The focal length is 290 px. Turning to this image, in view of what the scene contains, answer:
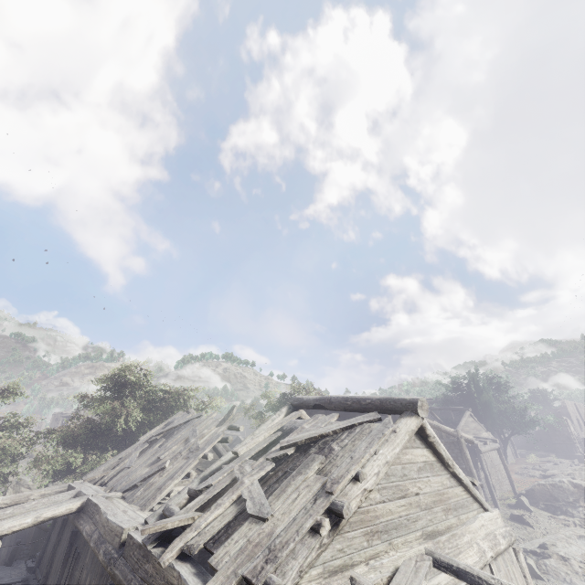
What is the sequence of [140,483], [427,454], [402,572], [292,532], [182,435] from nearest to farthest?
[292,532] < [402,572] < [427,454] < [140,483] < [182,435]

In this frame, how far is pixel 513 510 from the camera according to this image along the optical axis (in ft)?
81.7

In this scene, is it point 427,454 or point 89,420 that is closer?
point 427,454

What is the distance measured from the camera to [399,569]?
4.99 m

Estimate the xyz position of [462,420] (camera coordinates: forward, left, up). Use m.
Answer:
(31.89, -18.59, -13.90)

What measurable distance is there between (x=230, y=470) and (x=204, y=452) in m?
3.95

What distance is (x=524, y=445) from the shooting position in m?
54.6

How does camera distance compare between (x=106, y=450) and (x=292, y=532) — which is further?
(x=106, y=450)

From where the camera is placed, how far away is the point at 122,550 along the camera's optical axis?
6402mm

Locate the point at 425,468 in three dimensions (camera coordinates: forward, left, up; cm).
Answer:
(681, -310, -410)

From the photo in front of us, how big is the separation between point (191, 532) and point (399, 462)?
4.26 metres

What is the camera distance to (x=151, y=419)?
819 inches

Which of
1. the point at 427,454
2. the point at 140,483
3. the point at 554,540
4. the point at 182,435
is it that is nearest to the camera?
the point at 427,454

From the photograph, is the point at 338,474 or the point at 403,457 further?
the point at 403,457

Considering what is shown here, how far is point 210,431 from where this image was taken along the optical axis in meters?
11.9

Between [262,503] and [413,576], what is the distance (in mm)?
2717

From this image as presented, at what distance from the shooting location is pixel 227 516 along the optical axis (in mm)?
5324

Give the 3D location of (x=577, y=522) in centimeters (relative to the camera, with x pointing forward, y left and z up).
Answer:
(2331, -2269, -1832)

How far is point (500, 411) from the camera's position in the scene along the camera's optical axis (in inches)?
1545

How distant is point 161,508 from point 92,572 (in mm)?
2406

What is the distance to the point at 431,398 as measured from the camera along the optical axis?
5284 cm

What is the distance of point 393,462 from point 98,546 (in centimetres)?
756

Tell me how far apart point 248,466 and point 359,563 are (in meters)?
2.97
